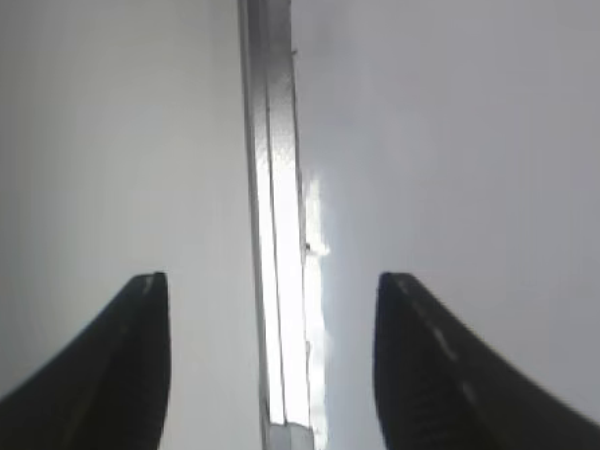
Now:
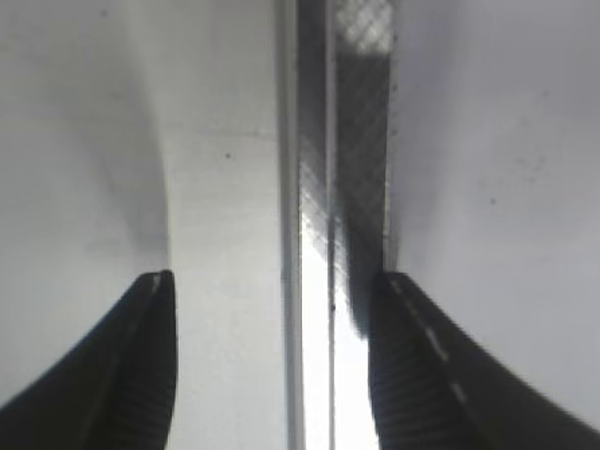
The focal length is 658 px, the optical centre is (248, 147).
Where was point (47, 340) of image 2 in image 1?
[104, 38]
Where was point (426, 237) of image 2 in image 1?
out of view
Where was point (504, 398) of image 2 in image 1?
on the gripper
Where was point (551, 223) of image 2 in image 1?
out of view
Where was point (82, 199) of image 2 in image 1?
out of view
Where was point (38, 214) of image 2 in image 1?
out of view
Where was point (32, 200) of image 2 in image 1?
out of view
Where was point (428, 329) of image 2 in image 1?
on the gripper
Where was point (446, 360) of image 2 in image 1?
on the gripper
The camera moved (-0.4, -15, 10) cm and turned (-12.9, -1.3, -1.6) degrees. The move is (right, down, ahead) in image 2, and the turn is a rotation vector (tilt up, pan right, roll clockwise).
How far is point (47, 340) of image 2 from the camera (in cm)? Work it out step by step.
Same point in image 1: (104, 38)
Lens distortion: small
Without the rotation = (104, 38) rotated by (12.9, 1.3, 1.6) degrees = (116, -126)
Shift in y = -126 - 340 = -466 px
Pixels from centre = -126 - 147 = -273 px
Depth = (focal length * move down - pixels from centre * move ahead) / shift = (658 * (-15) - (-273) * 10) / (-466) = (-9870 - (-2730)) / (-466) = -7140 / (-466) = 15.3 cm
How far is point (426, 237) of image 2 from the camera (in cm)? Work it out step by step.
Same point in image 1: out of view, so can't triangulate
Depth by eye: about 14.5 cm
